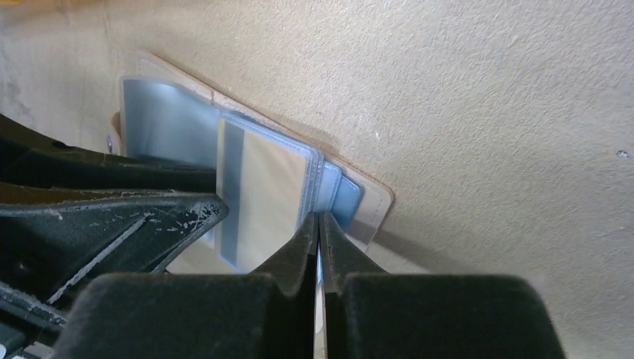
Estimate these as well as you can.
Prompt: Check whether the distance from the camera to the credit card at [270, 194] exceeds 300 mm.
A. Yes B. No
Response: B

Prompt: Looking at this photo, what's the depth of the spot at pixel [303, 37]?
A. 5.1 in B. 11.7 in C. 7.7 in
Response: A

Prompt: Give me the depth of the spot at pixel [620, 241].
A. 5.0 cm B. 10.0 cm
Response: B

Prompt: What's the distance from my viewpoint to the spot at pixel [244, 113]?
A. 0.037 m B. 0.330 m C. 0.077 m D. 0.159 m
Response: D

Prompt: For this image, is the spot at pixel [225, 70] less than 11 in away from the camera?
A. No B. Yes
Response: B

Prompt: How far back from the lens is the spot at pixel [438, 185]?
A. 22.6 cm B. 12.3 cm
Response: B

